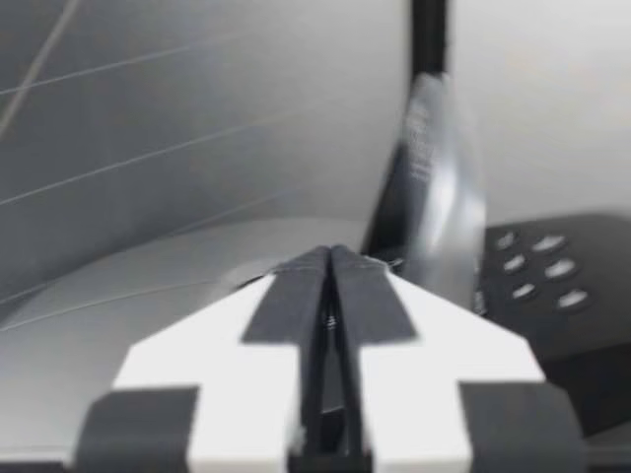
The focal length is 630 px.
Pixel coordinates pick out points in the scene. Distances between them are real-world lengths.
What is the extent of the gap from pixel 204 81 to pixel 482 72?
0.20m

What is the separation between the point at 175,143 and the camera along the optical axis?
333 mm

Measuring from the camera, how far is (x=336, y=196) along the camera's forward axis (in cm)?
40.9

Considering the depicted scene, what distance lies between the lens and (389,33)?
38.5 centimetres

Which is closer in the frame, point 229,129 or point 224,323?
point 224,323

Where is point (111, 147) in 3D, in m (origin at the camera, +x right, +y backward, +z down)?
(-0.111, -0.314, -0.043)

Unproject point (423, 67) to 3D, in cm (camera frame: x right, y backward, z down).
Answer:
(5.5, -39.3, -10.3)

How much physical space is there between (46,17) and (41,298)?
0.13m

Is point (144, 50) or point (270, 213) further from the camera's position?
point (270, 213)

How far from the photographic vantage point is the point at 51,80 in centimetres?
28.8

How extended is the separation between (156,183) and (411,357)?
29.0cm

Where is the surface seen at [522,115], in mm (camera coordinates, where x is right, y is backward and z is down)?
(137, -461, -86)

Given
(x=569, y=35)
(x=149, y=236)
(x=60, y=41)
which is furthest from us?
(x=569, y=35)

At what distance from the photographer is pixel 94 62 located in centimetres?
29.6

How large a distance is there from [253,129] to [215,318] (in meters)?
0.29

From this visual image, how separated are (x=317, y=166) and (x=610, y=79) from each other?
26.2 centimetres

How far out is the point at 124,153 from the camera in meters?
0.32

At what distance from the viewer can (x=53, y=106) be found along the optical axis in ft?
0.96

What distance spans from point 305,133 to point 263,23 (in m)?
0.07

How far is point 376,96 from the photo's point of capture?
397 mm

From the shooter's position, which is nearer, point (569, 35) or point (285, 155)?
point (285, 155)

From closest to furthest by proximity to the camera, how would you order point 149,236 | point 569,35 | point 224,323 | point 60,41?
point 224,323, point 60,41, point 149,236, point 569,35

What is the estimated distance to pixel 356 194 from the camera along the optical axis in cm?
41.8
